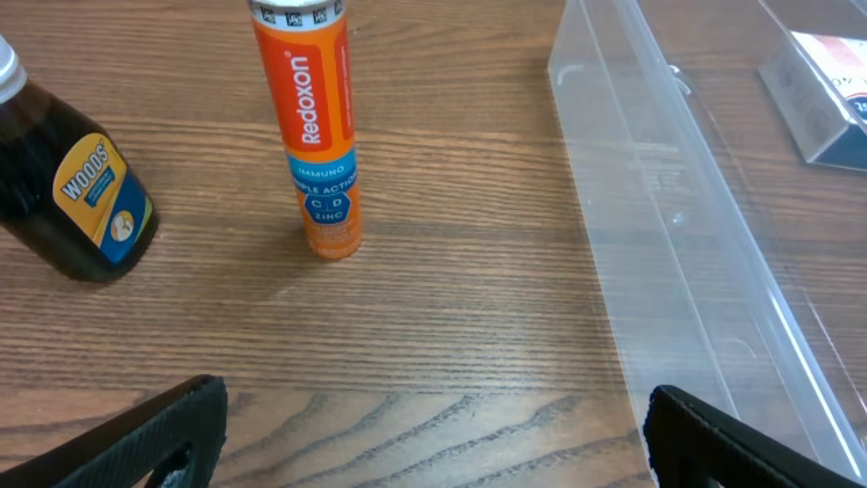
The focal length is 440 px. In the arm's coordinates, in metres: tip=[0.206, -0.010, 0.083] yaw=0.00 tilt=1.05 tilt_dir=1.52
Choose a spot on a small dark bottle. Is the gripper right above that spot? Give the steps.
Small dark bottle: pixel (76, 205)
Where the gripper would land: (408, 462)
Error right in the picture ≈ -0.135 m
Error up in the picture ≈ 0.080 m
Picture right, in the arm's axes = (cos(yaw), sin(yaw)) = (cos(0.00), sin(0.00)) = (1.000, 0.000)
Picture up, in the arm's axes = (-sin(yaw), cos(yaw)) = (0.000, 1.000)
Move = error right · picture right + error up · picture up = -0.135 · (1.000, 0.000) + 0.080 · (0.000, 1.000) = (-0.135, 0.080) m
Goal = tip + move = (0.206, -0.010) + (-0.135, 0.080) = (0.071, 0.070) m
Length of the move = √((-0.135)² + 0.080²) = 0.157 m
Lined up (within 0.02 m)? 0.157 ≥ 0.02, so no
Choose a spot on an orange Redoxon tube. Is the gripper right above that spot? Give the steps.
Orange Redoxon tube: pixel (300, 26)
Where the gripper would land: (408, 462)
Error right in the picture ≈ -0.040 m
Error up in the picture ≈ 0.091 m
Picture right, in the arm's axes = (cos(yaw), sin(yaw)) = (cos(0.00), sin(0.00)) = (1.000, 0.000)
Picture up, in the arm's axes = (-sin(yaw), cos(yaw)) = (0.000, 1.000)
Move = error right · picture right + error up · picture up = -0.040 · (1.000, 0.000) + 0.091 · (0.000, 1.000) = (-0.040, 0.091) m
Goal = tip + move = (0.206, -0.010) + (-0.040, 0.091) = (0.166, 0.081) m
Length of the move = √((-0.040)² + 0.091²) = 0.099 m
Lined up (within 0.02 m)? 0.099 ≥ 0.02, so no
